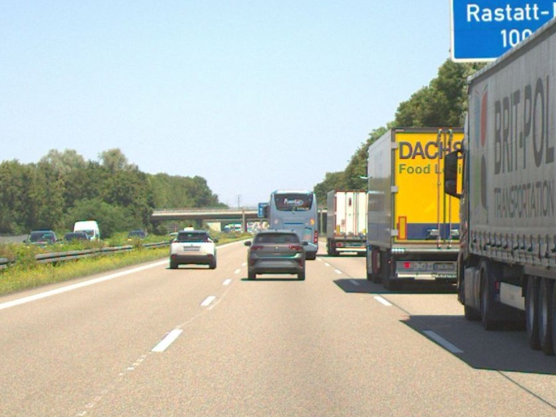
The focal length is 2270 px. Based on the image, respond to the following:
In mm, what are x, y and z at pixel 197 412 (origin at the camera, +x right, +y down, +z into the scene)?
(-682, 1712, 19194)

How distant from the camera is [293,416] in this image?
18.6 metres

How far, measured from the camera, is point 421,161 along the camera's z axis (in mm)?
53108

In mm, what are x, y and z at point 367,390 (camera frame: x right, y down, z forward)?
(849, 1705, 21400)

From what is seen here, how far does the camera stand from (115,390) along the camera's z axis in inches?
835

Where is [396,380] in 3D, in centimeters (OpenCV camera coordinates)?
(121, 175, 2308)

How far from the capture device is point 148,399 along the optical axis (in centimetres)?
2019

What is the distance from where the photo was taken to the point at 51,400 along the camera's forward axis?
65.9 ft

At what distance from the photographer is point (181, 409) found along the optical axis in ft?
63.5

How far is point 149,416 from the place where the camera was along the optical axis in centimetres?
1841

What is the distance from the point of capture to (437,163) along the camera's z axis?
175 ft

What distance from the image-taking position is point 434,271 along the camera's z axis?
5348 centimetres
